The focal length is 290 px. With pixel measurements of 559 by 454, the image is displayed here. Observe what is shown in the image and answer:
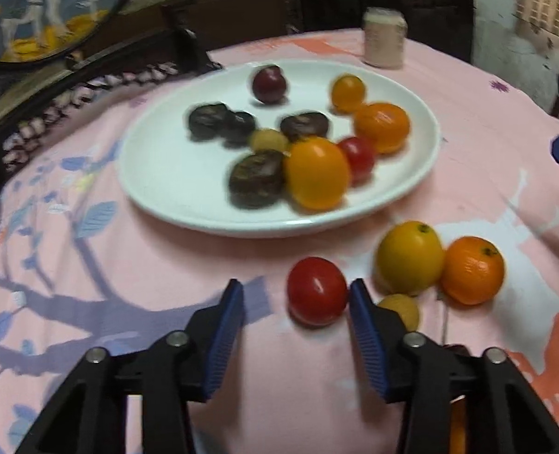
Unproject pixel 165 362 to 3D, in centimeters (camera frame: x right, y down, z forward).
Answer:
(-3.2, 3.8, 6.9)

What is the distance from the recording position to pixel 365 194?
17.6 centimetres

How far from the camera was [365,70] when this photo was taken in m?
0.259

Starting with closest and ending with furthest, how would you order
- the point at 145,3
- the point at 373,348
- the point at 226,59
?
the point at 373,348, the point at 226,59, the point at 145,3

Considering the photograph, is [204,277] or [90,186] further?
[90,186]

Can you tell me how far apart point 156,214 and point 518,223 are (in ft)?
0.783

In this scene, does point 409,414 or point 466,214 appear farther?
point 466,214

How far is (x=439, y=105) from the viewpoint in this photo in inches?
10.51

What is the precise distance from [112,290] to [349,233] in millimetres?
149

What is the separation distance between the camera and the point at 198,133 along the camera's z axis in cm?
22.9

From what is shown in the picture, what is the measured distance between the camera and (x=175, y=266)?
161 millimetres

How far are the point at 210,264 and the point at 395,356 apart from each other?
0.116 m

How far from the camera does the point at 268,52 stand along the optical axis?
1.436 ft

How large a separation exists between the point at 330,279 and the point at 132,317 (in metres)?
0.110

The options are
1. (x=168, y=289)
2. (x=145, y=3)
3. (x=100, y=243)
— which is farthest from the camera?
(x=145, y=3)

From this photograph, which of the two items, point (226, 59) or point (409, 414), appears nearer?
point (409, 414)

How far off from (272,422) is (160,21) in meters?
1.172

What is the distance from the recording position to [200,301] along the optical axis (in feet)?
0.477

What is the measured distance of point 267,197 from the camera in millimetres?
167

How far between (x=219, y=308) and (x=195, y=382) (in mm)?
36

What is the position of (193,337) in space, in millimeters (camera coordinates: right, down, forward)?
(-28, 36, 85)

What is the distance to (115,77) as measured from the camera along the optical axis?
0.317 m

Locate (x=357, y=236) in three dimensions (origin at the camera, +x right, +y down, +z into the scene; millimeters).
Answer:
(46, 6, 164)
